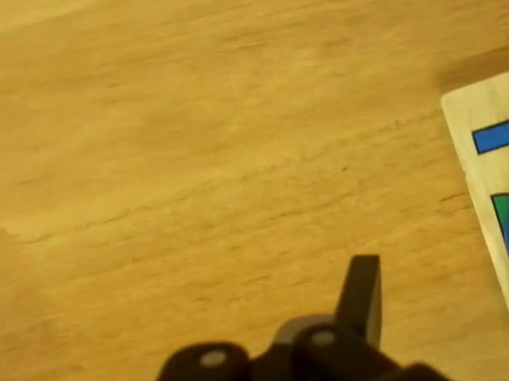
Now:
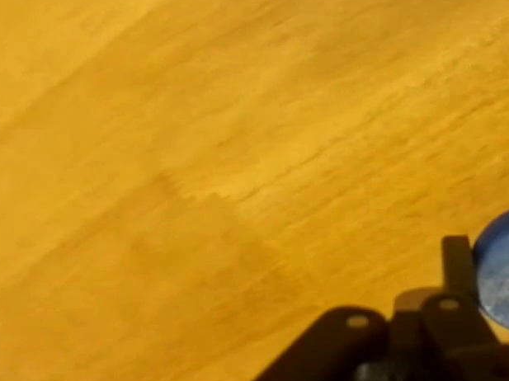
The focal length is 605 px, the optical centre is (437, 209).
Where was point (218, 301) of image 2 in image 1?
out of view
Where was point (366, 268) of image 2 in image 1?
[144, 340]
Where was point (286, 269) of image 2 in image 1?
[60, 322]
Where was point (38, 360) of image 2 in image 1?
out of view
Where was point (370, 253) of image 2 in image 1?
[152, 326]
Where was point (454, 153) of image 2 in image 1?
[256, 250]
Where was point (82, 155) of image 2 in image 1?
out of view
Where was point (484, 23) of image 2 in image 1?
[308, 140]
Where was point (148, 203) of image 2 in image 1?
out of view
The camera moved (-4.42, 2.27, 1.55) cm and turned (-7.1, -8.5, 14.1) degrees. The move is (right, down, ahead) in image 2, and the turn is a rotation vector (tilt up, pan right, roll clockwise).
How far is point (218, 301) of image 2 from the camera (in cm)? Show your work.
Same point in image 1: out of view, so can't triangulate
Estimated depth ≈ 30.4 cm
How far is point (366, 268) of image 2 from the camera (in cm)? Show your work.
Same point in image 1: (144, 340)
Lens distortion: small
With the camera's turn undone = (144, 340) rotated by (7.1, 8.5, -14.1) degrees = (281, 310)
Parallax in x = 281 - 366 = -85 px
Pixels from centre = 281 - 437 = -156 px
Depth = (focal length * move right - pixels from centre * move ahead) / parallax = (605 * (-4.42) - (-156) * 1.55) / (-85) = (-2674.1 - (-241.8)) / (-85) = -2432.3 / (-85) = 28.6 cm
